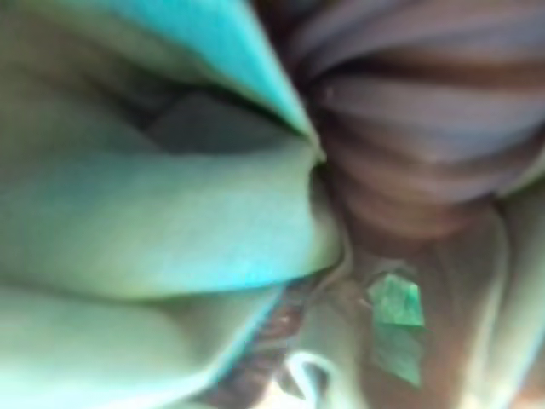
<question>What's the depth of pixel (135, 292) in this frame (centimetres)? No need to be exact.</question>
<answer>~8 centimeters</answer>
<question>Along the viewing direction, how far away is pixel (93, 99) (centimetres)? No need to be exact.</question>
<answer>~10 centimeters</answer>
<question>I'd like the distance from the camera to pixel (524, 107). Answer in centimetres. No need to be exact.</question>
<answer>~8 centimeters</answer>
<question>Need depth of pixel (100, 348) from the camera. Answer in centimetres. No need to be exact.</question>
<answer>~8 centimeters</answer>
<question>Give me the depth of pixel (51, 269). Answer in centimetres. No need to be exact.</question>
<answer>~8 centimeters</answer>
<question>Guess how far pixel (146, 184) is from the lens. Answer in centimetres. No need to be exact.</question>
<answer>~9 centimeters</answer>
